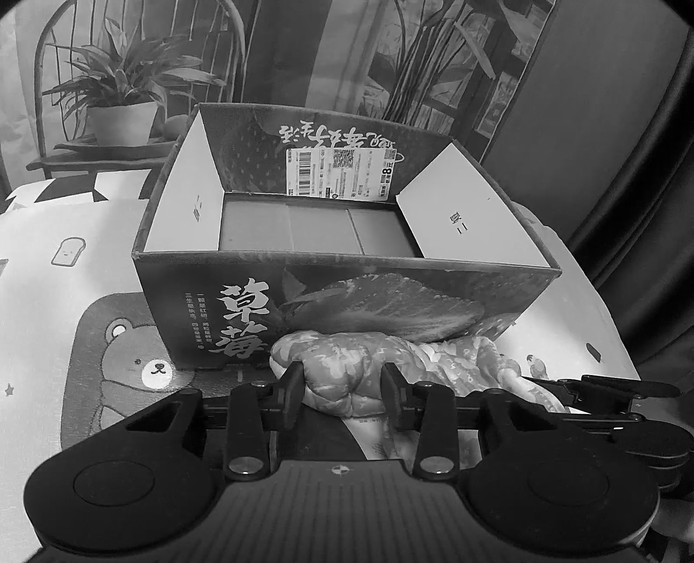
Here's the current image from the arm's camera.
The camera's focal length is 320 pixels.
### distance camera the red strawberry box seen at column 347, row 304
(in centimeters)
approximately 18.7 centimetres

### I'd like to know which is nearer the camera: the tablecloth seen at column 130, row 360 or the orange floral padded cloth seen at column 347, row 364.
the orange floral padded cloth

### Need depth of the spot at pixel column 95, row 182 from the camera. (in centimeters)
approximately 33.9 centimetres

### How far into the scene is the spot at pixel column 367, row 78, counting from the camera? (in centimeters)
approximately 45.0 centimetres

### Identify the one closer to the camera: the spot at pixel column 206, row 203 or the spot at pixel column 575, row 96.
the spot at pixel column 206, row 203

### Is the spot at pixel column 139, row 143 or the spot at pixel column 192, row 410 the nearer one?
the spot at pixel column 192, row 410

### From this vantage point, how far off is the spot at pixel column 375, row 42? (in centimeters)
approximately 39.9 centimetres

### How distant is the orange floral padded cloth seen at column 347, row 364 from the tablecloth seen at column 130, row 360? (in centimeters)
approximately 18.2 centimetres

